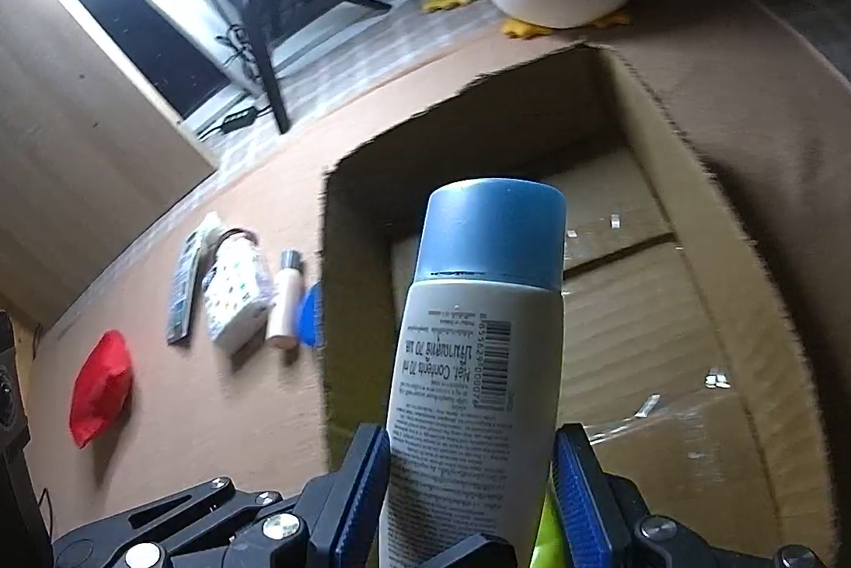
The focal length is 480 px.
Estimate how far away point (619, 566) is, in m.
0.07
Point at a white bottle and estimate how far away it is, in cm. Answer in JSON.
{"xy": [466, 395], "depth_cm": 10.2}
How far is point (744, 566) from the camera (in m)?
0.07
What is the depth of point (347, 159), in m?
0.26
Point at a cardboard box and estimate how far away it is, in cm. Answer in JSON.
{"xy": [699, 232], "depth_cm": 18.6}
